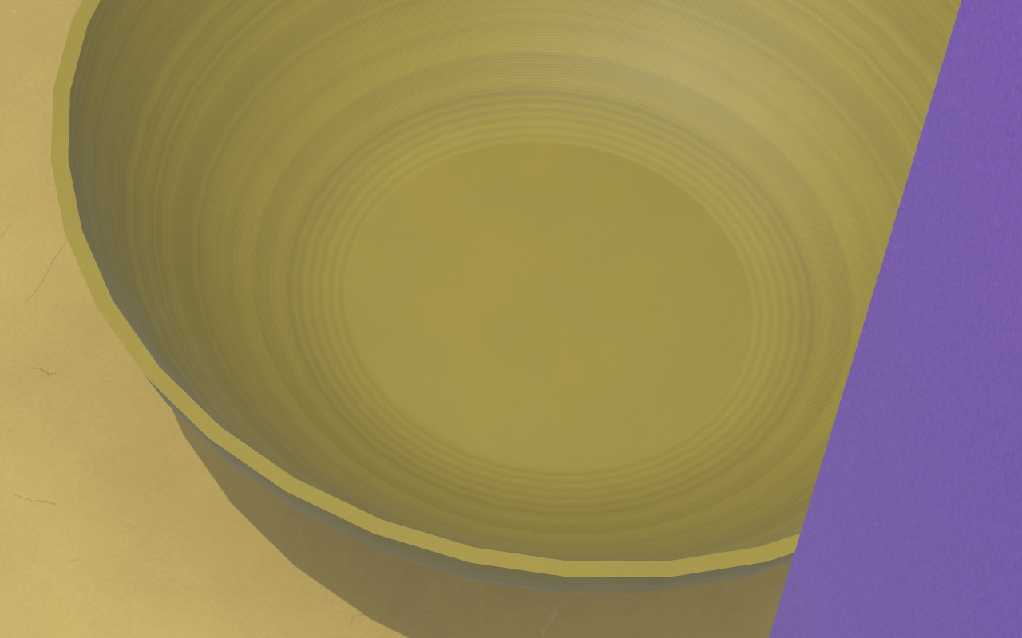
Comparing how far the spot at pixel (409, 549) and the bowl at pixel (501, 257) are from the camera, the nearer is the spot at pixel (409, 549).
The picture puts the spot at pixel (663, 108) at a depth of 63.9 centimeters.
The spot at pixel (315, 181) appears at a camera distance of 62.0 centimeters.
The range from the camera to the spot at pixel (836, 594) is 40.4 centimeters.
